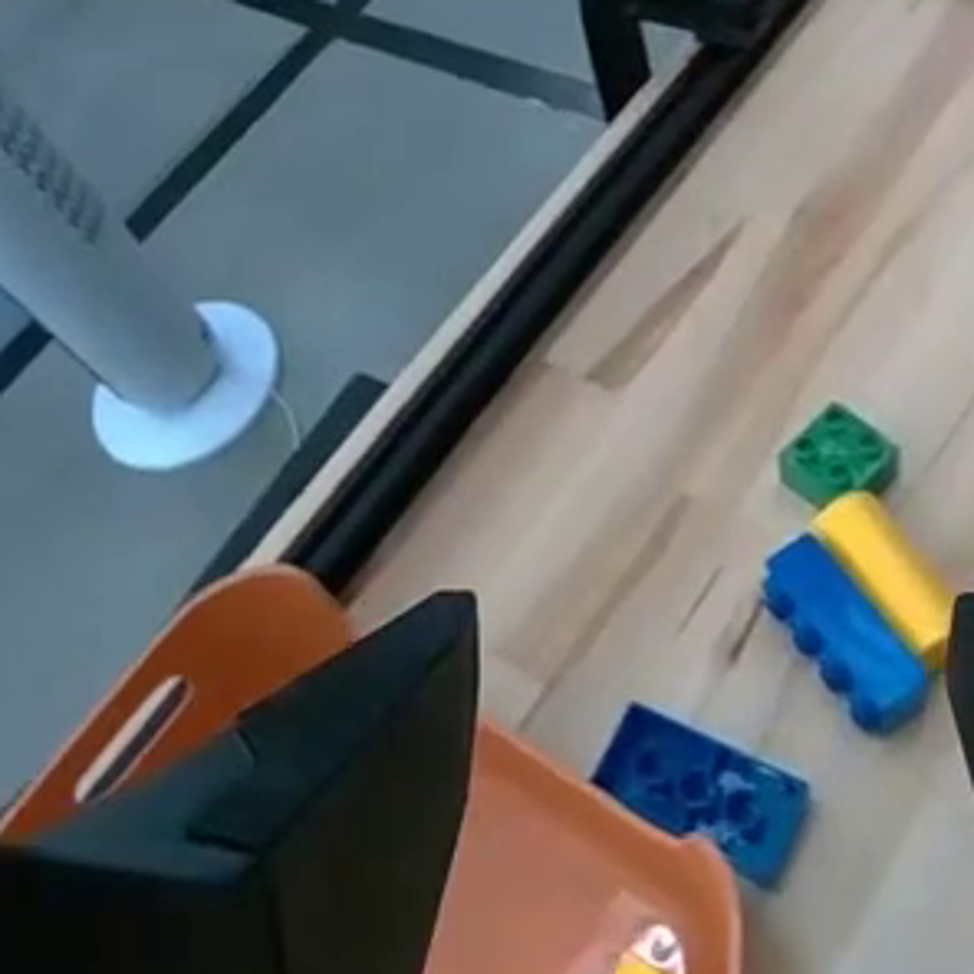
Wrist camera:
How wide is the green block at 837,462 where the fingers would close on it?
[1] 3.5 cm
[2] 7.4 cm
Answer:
[1]
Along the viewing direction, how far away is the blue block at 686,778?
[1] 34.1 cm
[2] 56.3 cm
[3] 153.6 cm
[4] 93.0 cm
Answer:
[1]
